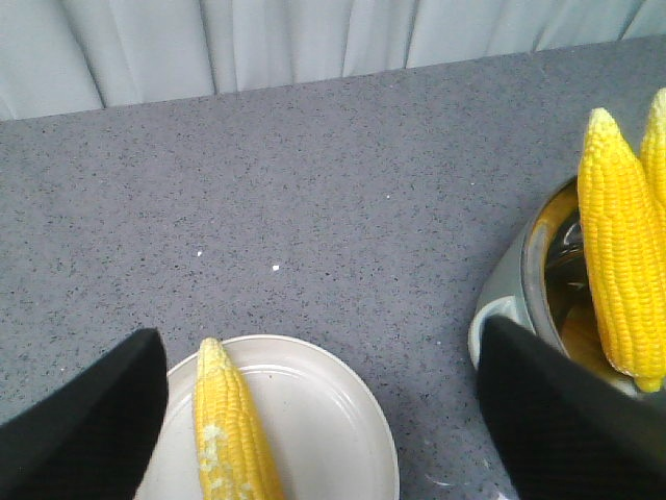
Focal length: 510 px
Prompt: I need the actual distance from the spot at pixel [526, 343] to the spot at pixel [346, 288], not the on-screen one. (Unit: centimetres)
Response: 36.6 cm

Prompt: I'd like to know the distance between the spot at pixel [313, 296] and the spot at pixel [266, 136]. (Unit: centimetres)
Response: 20.9 cm

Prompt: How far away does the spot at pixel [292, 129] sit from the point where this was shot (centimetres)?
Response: 58.8 cm

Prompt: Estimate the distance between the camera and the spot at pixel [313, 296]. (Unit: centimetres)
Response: 46.1 cm

